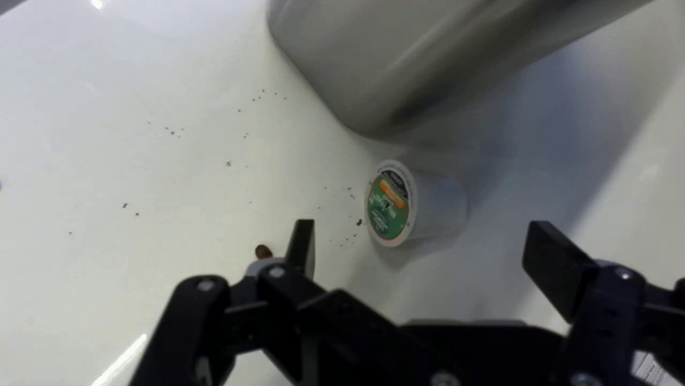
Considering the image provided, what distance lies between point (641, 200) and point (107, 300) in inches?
16.03

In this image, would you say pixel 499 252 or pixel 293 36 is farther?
pixel 499 252

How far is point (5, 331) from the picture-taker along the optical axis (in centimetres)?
17.9

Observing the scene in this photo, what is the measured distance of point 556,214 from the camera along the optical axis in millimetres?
309

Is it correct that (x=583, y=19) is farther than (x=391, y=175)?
No

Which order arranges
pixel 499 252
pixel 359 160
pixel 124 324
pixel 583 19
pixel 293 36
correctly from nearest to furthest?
1. pixel 583 19
2. pixel 124 324
3. pixel 293 36
4. pixel 359 160
5. pixel 499 252

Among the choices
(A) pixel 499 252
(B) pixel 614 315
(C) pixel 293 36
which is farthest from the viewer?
(A) pixel 499 252

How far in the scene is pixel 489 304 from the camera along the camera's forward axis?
0.28 metres

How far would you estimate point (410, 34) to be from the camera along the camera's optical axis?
0.502 ft

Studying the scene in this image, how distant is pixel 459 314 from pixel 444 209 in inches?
3.49

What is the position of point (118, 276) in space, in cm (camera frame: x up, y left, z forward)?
(-4.1, 11.4, 19.7)

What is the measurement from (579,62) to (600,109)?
44 mm

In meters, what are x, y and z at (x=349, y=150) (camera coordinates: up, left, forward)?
(0.028, -0.003, 0.250)

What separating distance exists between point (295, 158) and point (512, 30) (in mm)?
143

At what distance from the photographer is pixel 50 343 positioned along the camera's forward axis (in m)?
0.18

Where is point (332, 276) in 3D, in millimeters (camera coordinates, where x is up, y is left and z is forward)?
(-50, 8, 238)

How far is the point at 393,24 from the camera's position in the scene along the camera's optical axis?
155 mm

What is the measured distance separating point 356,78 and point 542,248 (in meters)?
0.12

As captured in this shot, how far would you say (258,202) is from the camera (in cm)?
22.6

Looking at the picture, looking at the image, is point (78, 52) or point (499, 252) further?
point (499, 252)

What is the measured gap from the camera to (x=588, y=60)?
339mm

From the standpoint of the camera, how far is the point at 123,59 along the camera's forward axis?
0.21 metres

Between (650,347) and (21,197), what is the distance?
25.6 cm
